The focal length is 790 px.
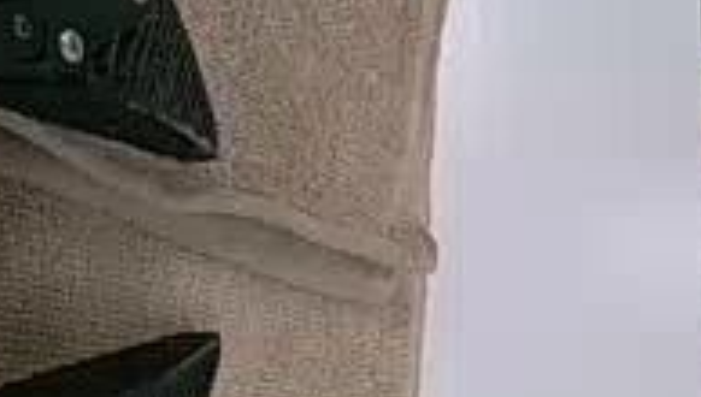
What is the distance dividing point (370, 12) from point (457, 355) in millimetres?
126

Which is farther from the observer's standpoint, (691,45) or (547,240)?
(691,45)

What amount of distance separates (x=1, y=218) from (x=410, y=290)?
0.417 feet

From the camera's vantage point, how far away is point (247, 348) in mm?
215

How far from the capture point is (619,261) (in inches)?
14.58

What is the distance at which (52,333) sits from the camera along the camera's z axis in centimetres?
18.4

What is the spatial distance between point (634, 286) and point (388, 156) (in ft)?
0.59

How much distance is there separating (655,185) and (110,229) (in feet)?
1.00

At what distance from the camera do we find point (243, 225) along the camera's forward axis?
21.2 centimetres

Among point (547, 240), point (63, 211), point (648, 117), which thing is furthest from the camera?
point (648, 117)

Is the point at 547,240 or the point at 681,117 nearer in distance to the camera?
the point at 547,240

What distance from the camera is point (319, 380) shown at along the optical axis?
0.23 m

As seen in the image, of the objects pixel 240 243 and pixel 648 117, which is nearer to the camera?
pixel 240 243

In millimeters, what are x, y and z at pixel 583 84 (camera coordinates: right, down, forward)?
(114, -56, 374)

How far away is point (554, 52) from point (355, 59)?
5.45 inches

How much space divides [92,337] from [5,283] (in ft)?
0.07

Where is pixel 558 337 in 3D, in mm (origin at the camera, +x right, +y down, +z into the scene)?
(90, 60, 328)

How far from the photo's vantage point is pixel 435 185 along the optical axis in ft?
0.96

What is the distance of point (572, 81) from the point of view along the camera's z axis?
368 mm

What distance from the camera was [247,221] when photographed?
21.2 centimetres

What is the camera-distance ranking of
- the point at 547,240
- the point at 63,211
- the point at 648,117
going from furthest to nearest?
1. the point at 648,117
2. the point at 547,240
3. the point at 63,211

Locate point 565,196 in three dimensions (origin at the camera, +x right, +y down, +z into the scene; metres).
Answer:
(0.099, -0.001, 0.350)

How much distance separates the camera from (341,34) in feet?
0.86
